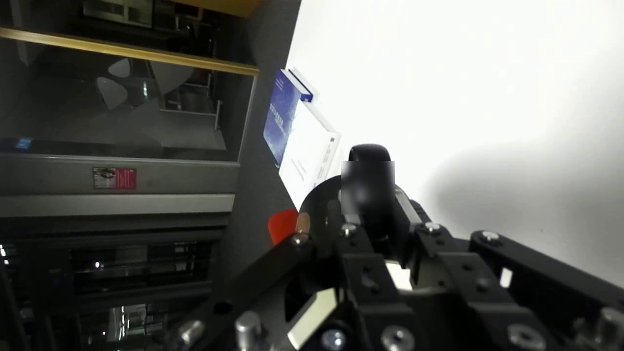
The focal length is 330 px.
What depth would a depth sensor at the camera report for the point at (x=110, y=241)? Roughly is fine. 15 ft.
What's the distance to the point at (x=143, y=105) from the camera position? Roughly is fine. 13 ft or so.
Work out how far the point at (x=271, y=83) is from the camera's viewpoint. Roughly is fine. I'd estimate 11 ft.
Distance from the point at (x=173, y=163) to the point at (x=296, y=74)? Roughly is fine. I'd say 11 ft.
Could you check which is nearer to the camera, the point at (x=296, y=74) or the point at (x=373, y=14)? That's the point at (x=373, y=14).
